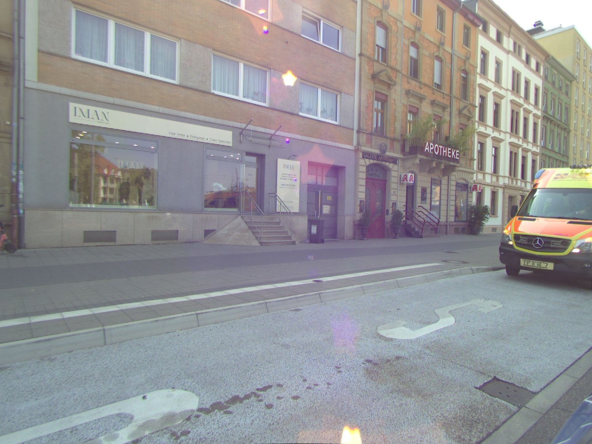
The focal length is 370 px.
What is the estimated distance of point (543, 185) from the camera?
901cm

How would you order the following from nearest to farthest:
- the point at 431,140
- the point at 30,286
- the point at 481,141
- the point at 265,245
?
1. the point at 30,286
2. the point at 265,245
3. the point at 431,140
4. the point at 481,141

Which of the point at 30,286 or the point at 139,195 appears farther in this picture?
the point at 139,195

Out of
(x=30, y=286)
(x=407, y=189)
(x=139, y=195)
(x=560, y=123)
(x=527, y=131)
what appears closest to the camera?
(x=30, y=286)

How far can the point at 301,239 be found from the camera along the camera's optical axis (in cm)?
1595

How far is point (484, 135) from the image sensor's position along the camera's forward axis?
91.1 ft

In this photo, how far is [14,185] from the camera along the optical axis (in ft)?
33.0

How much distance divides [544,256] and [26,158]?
13.2m

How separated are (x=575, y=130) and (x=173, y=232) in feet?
157

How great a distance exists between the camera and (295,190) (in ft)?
53.3

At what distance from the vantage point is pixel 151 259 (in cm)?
893

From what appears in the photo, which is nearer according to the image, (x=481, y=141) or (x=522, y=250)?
(x=522, y=250)

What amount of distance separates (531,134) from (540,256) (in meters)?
32.0

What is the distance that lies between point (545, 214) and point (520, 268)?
137 centimetres

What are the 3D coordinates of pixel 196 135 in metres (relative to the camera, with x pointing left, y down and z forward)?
(3.62, -3.03, 13.35)

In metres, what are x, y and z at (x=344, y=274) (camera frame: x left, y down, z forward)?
(-0.95, 1.00, 7.20)

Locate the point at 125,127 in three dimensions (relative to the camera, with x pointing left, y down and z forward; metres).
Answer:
(5.49, -2.92, 11.87)

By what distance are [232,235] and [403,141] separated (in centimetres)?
1250

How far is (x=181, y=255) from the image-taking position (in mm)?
9740

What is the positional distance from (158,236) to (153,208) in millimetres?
922

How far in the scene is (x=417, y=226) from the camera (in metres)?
20.9

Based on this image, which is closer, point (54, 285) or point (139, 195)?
point (54, 285)

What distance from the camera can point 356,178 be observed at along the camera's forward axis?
18774 mm
